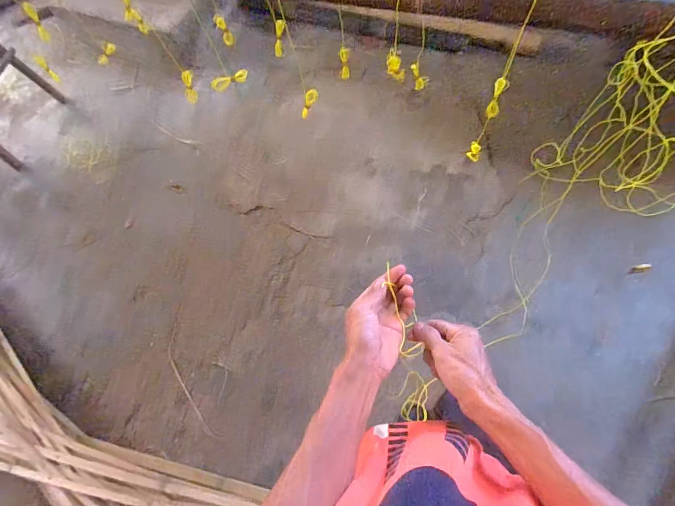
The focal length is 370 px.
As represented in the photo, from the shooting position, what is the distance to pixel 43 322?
133.6 centimetres

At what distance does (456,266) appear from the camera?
4.233 feet

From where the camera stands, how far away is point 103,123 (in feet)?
5.227

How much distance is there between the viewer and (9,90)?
1.626 m

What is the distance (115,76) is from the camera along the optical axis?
156.2cm

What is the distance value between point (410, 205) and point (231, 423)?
38.47 inches

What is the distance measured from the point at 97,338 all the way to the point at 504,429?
143.3cm

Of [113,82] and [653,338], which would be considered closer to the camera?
[653,338]

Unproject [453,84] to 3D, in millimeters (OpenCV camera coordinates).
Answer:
(420, -609, 1334)

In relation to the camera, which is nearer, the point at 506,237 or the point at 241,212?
the point at 506,237

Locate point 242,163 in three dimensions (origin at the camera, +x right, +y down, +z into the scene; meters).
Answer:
(-0.382, -0.361, 1.480)

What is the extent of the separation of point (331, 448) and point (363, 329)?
0.373ft

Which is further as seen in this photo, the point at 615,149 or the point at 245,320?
the point at 245,320

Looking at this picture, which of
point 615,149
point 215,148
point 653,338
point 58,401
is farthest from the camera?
point 215,148

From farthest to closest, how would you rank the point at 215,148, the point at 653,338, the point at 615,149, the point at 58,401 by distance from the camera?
the point at 215,148, the point at 58,401, the point at 653,338, the point at 615,149

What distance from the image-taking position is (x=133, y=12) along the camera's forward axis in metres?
0.960

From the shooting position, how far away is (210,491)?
1.097 m

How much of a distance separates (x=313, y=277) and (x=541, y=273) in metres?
0.776

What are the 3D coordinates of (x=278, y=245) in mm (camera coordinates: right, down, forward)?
(-216, -27, 1364)

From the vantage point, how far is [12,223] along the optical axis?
5.069 feet

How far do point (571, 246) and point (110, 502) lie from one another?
160.4 centimetres

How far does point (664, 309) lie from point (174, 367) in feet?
5.061

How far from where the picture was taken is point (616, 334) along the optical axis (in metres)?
1.118
